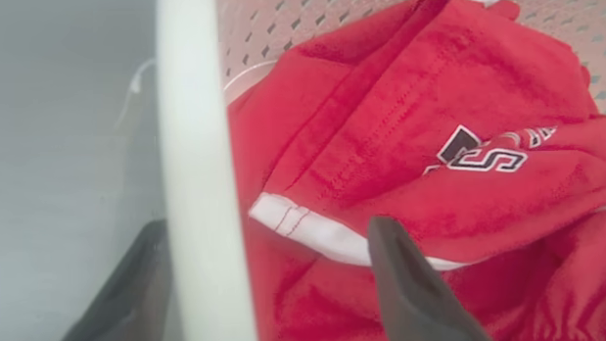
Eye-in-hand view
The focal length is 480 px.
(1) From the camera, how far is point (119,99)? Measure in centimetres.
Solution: 22.1 centimetres.
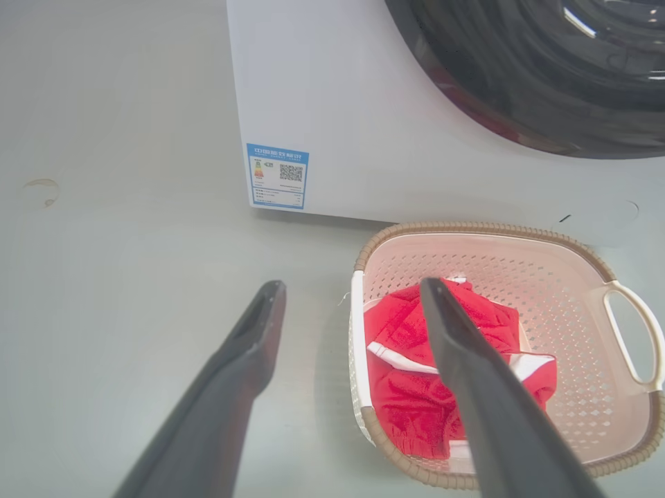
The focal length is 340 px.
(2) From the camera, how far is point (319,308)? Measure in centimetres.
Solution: 43.9 centimetres.
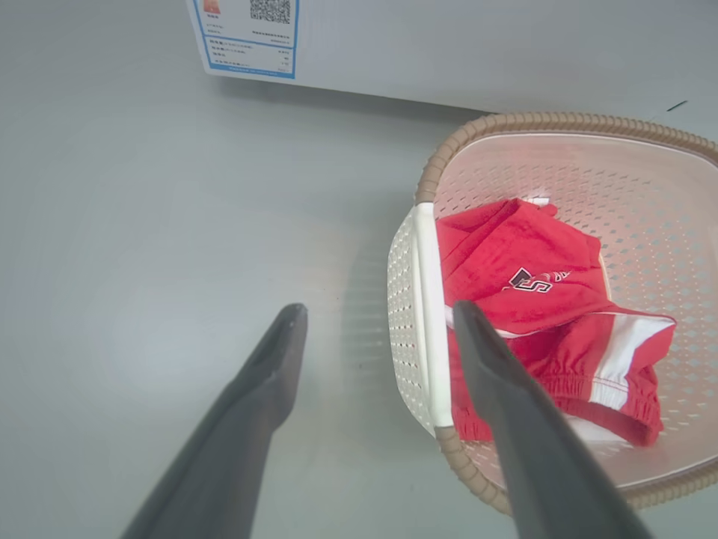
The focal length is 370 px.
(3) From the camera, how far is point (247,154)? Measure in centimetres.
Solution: 33.2 centimetres.
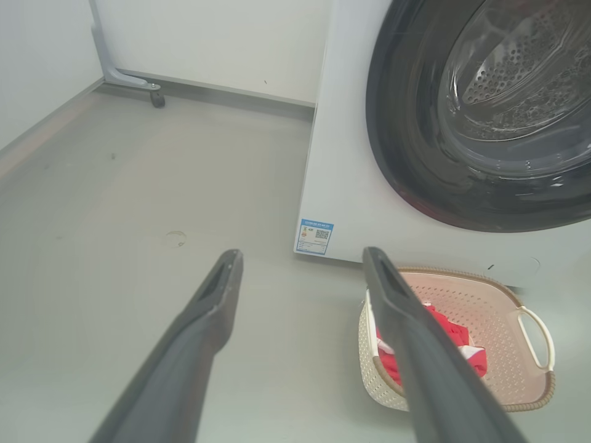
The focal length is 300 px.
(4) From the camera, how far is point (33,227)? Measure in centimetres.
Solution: 68.9 centimetres.
